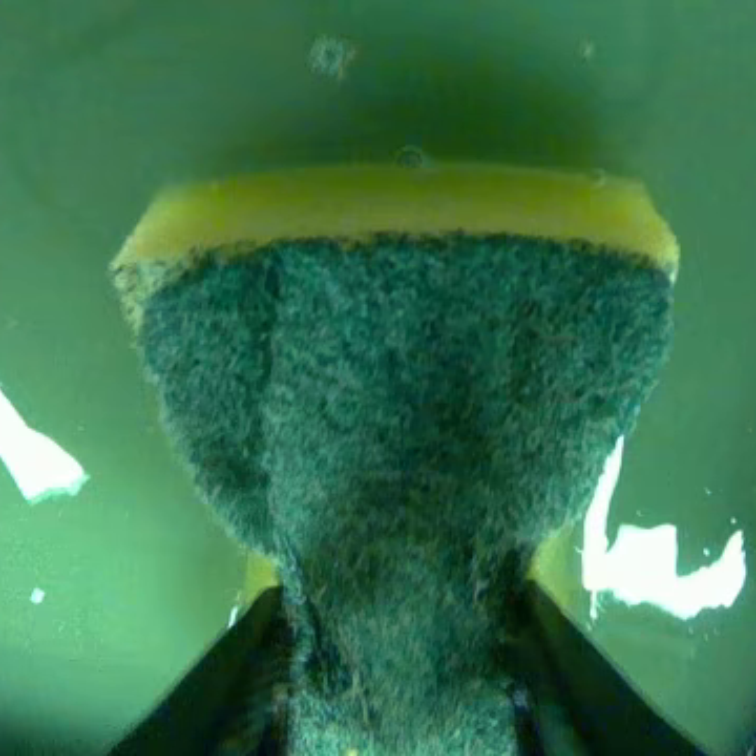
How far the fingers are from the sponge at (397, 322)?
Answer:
Approximately 5 cm.
